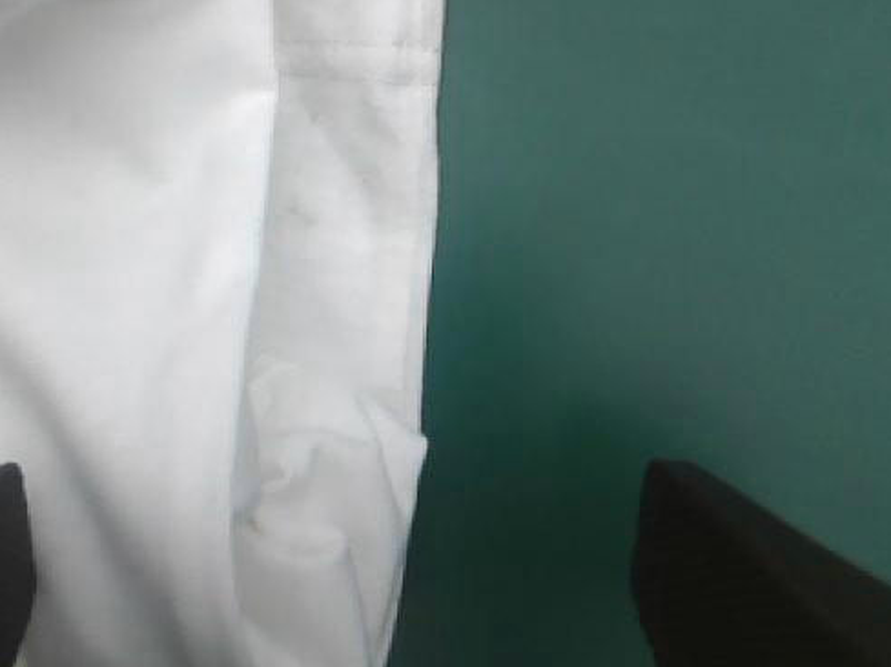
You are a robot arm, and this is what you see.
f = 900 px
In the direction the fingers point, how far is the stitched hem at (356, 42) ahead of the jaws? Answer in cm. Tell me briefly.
7.1 cm along the approach axis.
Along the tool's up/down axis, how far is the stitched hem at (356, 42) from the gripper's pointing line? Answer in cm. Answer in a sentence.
Nudge it 5.7 cm up.
